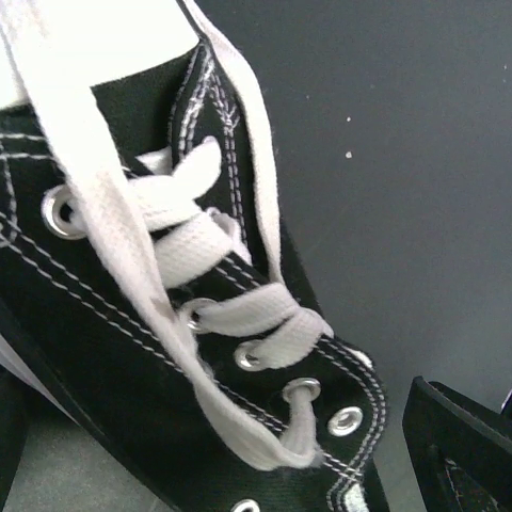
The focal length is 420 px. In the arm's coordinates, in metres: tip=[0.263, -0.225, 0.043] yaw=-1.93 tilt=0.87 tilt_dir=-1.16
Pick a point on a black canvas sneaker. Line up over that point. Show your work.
Black canvas sneaker: pixel (106, 245)
Going straight down, the gripper lands at: (214, 403)
Error right in the picture ≈ -0.033 m
Error up in the picture ≈ 0.033 m
Picture right, in the arm's axes = (cos(yaw), sin(yaw)) = (cos(-1.93), sin(-1.93)) = (-0.352, -0.936)
Picture up, in the arm's axes = (-sin(yaw), cos(yaw)) = (0.936, -0.352)
Move = error right · picture right + error up · picture up = -0.033 · (-0.352, -0.936) + 0.033 · (0.936, -0.352) = (0.043, 0.019) m
Target = tip + move = (0.263, -0.225) + (0.043, 0.019) = (0.306, -0.206) m
Distance to move = √(0.043² + 0.019²) = 0.047 m
Lined up to begin with (within 0.02 m)? 0.047 ≥ 0.02, so no
